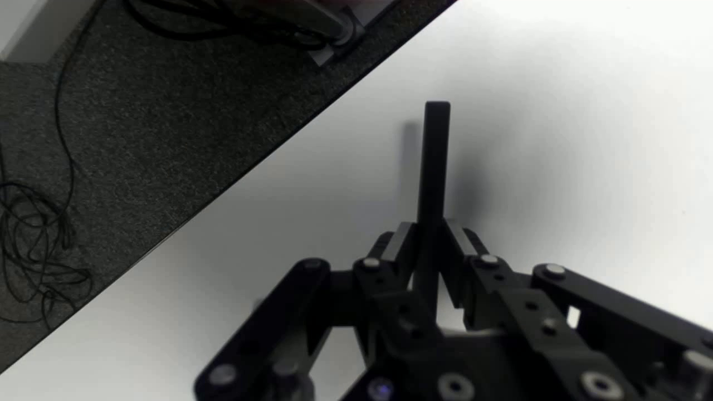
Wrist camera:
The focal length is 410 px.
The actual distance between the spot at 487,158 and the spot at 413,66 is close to 2.2 inches.
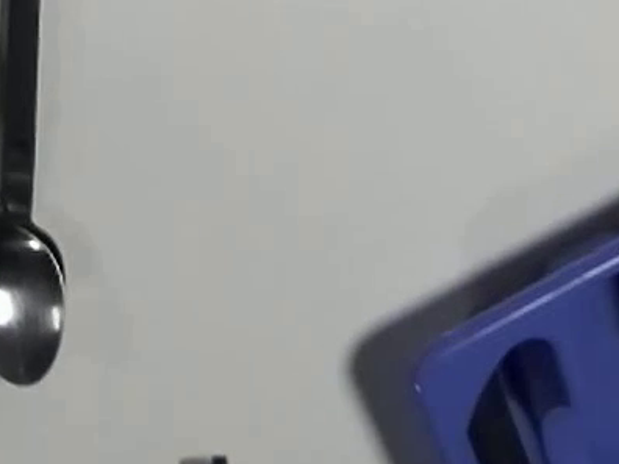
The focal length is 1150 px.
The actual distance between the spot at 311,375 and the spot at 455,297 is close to 2.9 inches.
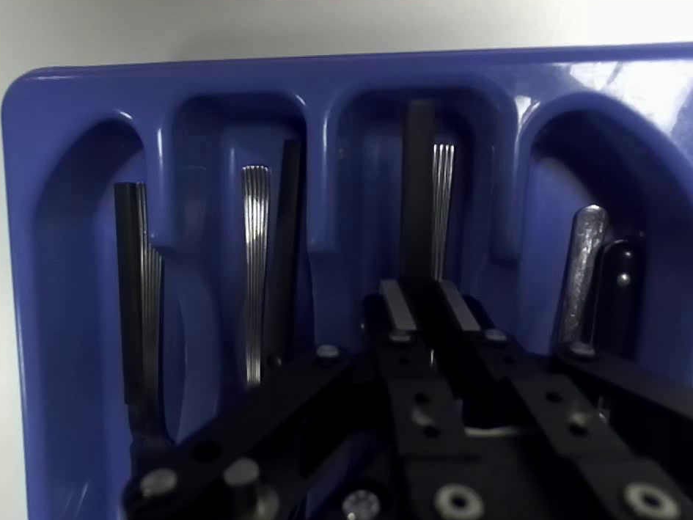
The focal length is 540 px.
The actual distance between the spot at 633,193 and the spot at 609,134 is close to 1.2 inches.
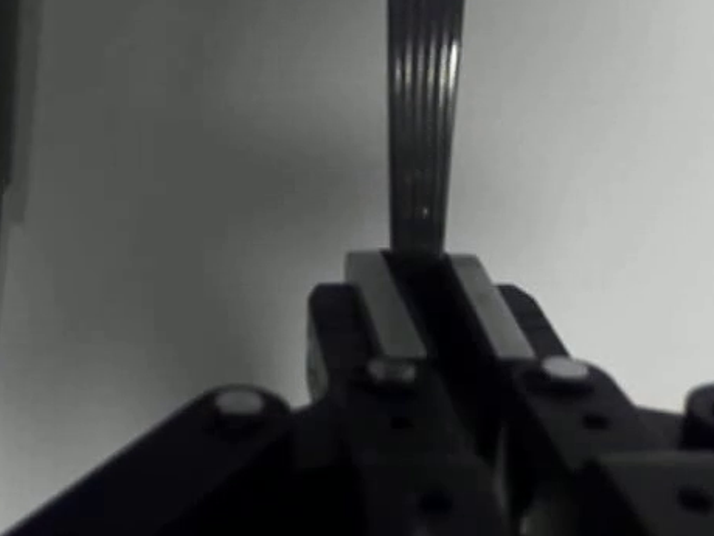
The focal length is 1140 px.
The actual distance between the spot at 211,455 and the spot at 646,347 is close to 9.0 inches.
